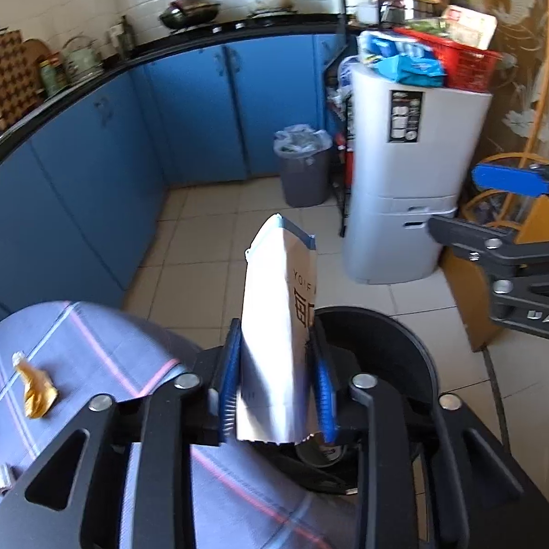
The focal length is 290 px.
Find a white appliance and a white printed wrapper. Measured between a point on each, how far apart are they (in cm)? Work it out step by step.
White appliance: pixel (414, 135), depth ≈ 55.8 cm
White printed wrapper: pixel (275, 407), depth ≈ 7.7 cm
Difference in the image plane ≈ 46.8 cm
Depth difference = 55.8 − 7.7 = 48.1 cm
Distance = √(difference in the image plane² + depth difference²) = √(46.8² + 48.1²) = 67.1 cm
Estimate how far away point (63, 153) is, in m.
0.651
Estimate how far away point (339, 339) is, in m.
0.384
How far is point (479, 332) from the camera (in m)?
0.714
